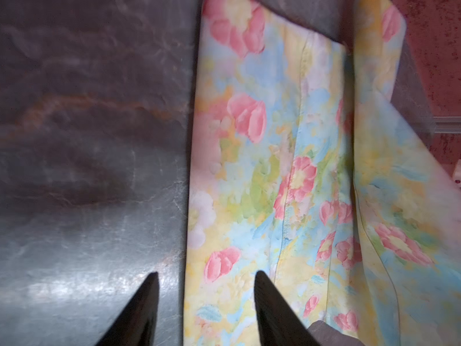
fingertips to the cloth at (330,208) = 193 mm
